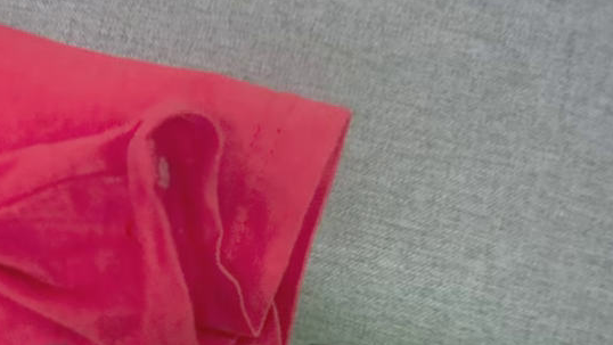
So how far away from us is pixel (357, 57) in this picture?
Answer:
6.5 inches
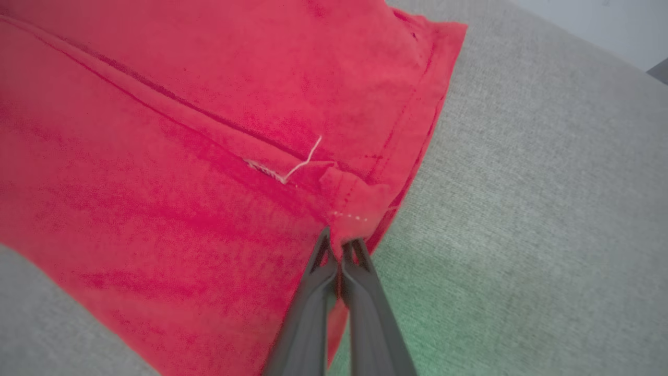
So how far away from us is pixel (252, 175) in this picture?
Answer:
5.0 inches
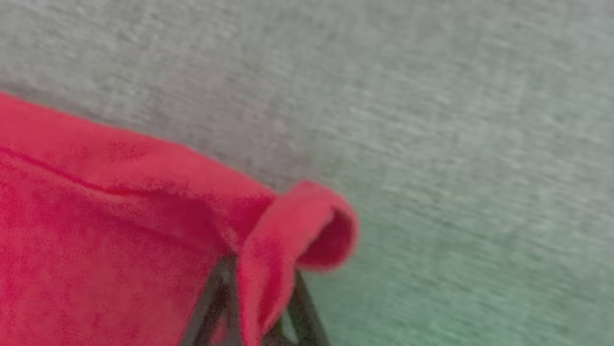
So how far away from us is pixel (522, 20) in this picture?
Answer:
4.7 inches
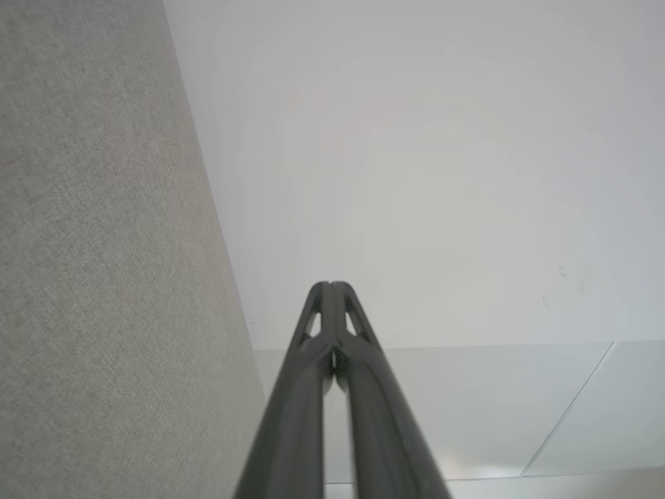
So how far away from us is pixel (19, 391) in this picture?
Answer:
5.9 inches
